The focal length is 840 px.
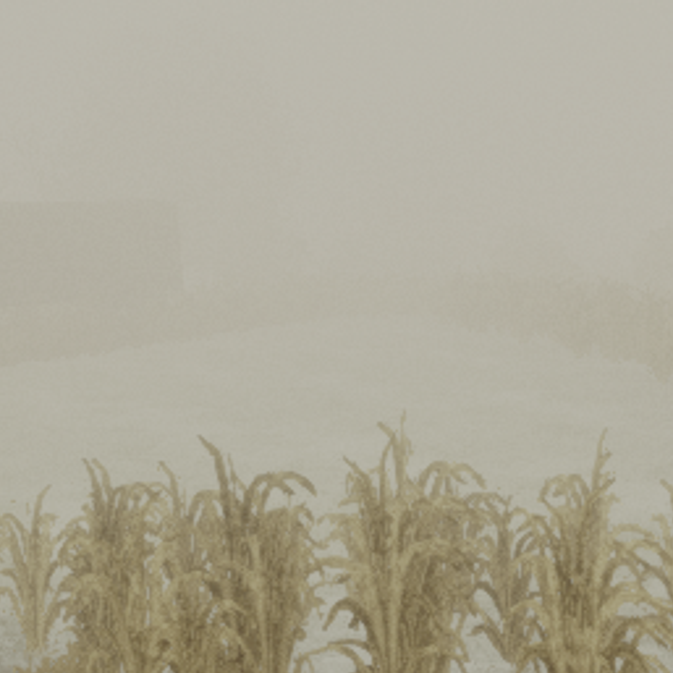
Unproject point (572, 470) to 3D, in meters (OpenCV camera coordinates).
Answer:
(3.40, 2.02, 12.93)

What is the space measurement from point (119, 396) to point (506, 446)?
11734 millimetres

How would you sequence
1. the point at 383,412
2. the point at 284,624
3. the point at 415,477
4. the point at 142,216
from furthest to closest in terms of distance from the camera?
the point at 142,216, the point at 383,412, the point at 415,477, the point at 284,624

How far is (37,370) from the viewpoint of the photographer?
91.9ft

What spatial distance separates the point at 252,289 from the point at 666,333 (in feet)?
72.5

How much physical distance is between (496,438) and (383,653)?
10.1 meters

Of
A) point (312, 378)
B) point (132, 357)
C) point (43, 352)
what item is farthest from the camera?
point (132, 357)

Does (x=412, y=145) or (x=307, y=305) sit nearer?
(x=307, y=305)

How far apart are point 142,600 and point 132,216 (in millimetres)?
30489

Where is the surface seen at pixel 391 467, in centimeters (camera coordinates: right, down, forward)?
(82, 216, 1378)

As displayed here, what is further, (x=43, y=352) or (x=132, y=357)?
(x=132, y=357)

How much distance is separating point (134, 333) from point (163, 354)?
134cm

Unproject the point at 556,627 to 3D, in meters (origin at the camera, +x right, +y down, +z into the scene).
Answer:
(1.18, 1.62, 4.74)

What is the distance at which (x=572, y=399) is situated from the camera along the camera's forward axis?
702 inches

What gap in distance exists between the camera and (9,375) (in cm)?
2698

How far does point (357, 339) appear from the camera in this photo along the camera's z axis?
102 ft

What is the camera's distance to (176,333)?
32088 millimetres

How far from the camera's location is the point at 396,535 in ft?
16.8

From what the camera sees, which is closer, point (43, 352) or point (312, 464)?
point (312, 464)
